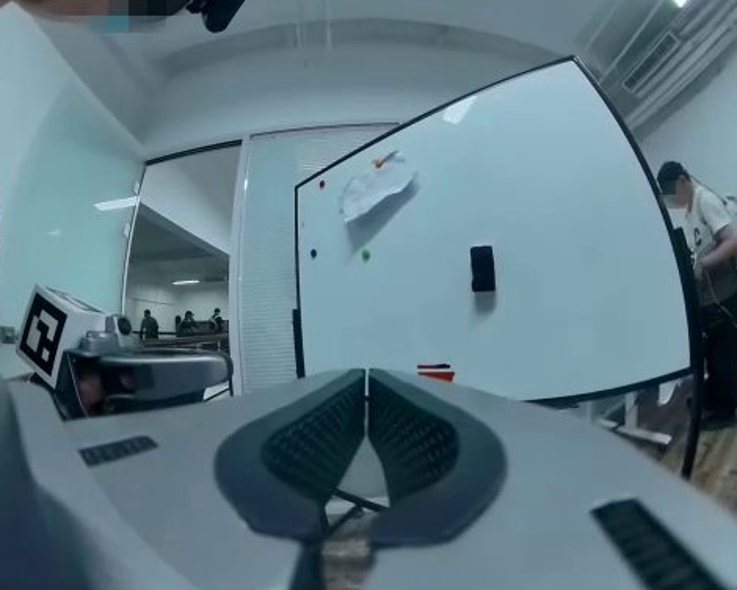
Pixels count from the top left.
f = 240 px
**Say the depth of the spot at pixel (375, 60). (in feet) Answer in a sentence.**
From the look of it, the spot at pixel (375, 60) is 5.0 feet from the camera.

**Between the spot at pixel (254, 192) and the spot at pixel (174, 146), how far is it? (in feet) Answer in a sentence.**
The vector from the spot at pixel (174, 146) to the spot at pixel (254, 192) has a length of 3.0 feet.

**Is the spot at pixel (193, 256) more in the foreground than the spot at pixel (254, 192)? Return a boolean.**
false

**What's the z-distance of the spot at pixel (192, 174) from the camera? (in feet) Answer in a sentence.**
Relative to the camera, the spot at pixel (192, 174) sits at a depth of 5.7 feet.

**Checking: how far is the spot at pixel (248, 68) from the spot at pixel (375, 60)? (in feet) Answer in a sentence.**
Taking depth into account, the spot at pixel (248, 68) and the spot at pixel (375, 60) are 3.9 feet apart.

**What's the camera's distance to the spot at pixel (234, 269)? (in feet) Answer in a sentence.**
From the lens, the spot at pixel (234, 269) is about 4.0 feet away.

